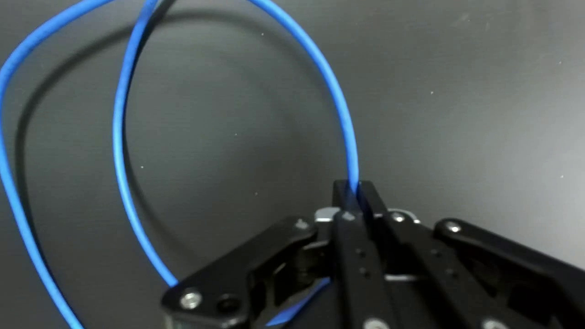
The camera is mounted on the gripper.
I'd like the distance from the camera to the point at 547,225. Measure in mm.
approximately 301 mm
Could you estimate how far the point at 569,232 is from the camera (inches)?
approximately 12.0 in
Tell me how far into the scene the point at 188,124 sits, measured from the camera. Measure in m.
approximately 0.237 m
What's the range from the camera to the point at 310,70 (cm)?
approximately 23.8 cm
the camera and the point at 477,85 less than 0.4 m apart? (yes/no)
yes
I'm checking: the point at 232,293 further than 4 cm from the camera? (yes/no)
yes
